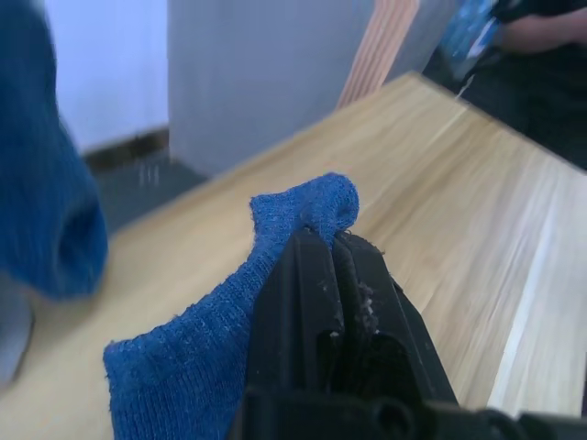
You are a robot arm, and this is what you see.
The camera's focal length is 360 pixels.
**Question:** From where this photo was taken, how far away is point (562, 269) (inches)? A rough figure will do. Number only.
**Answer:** 11

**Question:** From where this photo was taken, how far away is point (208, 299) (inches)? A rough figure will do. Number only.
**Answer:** 4

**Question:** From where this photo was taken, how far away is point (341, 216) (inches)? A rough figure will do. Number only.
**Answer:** 4

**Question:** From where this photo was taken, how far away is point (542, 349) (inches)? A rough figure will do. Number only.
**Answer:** 9

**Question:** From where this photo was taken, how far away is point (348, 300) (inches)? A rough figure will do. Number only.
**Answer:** 3

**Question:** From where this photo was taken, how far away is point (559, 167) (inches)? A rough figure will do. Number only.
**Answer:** 16

